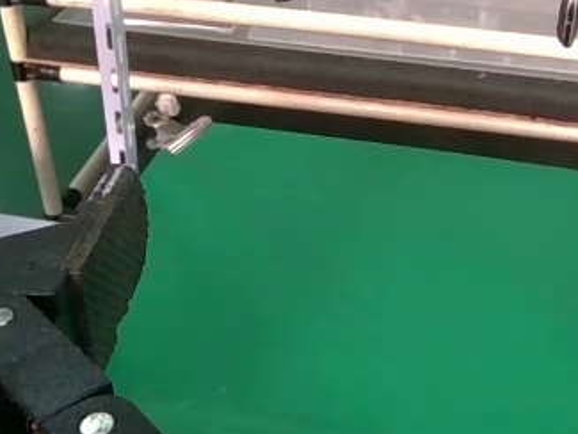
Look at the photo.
> Work out how far the surface at (388,296) is from the surface at (568,59).
0.49 m
> Determine whether the surface at (568,59) or the surface at (408,237) is closer to the camera.
the surface at (408,237)
> Camera-to-surface at (292,137) range?
0.82 m
> depth of the surface at (568,178)
0.76 m
> Is the surface at (365,429) located more distant from the camera compared to the surface at (388,296)? True or false?
false
> How far is the surface at (365,429) away from the surface at (292,137)?
0.36 m
> how far away is the surface at (377,305) from the camera in this shot
0.64 m
